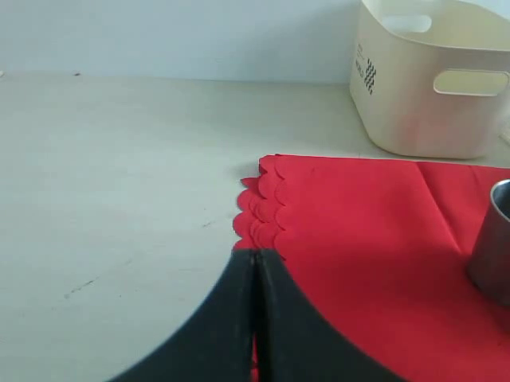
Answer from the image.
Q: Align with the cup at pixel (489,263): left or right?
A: right
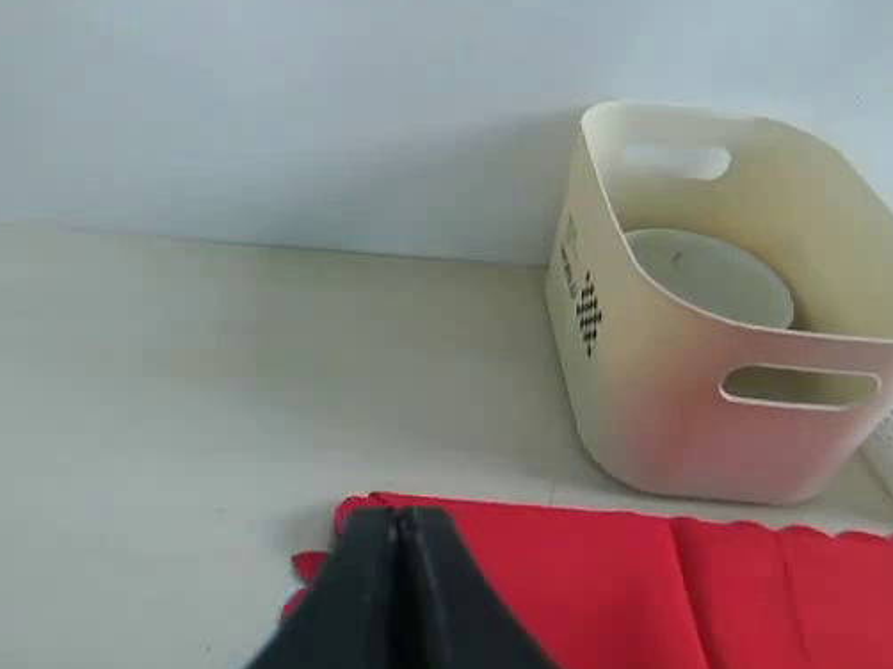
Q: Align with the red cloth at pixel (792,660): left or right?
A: right
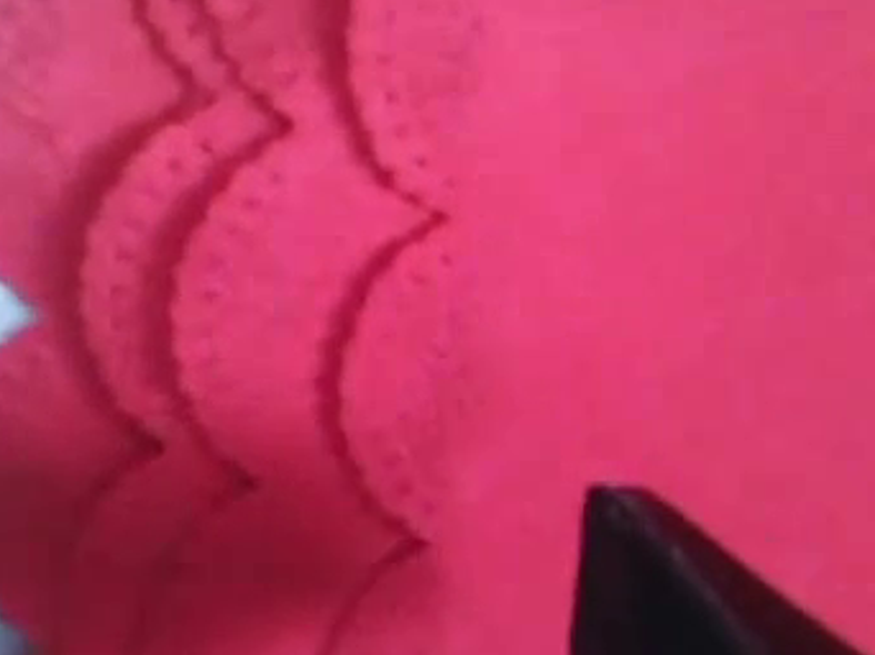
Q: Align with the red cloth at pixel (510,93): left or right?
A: right
